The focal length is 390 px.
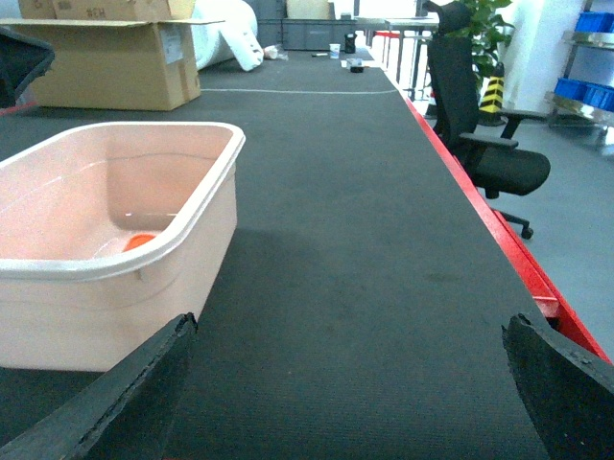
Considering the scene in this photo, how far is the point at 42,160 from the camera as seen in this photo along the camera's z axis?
435mm

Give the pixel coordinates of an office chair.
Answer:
(489, 144)

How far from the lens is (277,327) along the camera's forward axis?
0.403 metres

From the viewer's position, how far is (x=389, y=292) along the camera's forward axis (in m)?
0.453

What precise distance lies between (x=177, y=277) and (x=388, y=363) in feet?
0.682

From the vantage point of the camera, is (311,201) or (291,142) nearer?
(311,201)

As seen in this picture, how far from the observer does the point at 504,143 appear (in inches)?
67.73

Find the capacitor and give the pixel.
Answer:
(139,242)

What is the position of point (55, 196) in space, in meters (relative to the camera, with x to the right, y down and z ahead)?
(-0.302, -0.048, 0.451)

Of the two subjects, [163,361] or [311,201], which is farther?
[311,201]

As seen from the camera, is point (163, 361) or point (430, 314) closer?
point (163, 361)

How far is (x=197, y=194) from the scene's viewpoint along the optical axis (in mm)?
329

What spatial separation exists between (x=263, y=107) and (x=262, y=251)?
2.833 feet

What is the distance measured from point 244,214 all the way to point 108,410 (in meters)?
0.565

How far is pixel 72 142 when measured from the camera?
481 millimetres

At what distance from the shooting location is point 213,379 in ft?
1.146

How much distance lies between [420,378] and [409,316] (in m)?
0.079

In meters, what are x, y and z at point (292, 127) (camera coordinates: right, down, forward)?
(-0.055, -0.303, 1.059)

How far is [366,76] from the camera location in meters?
1.854
